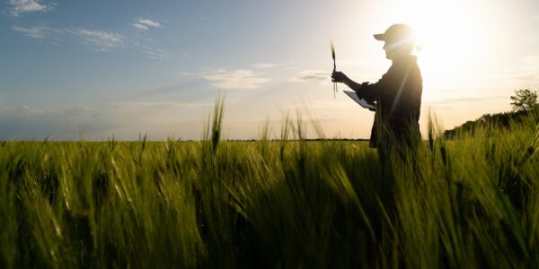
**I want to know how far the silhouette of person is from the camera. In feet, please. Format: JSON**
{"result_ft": 11.4}

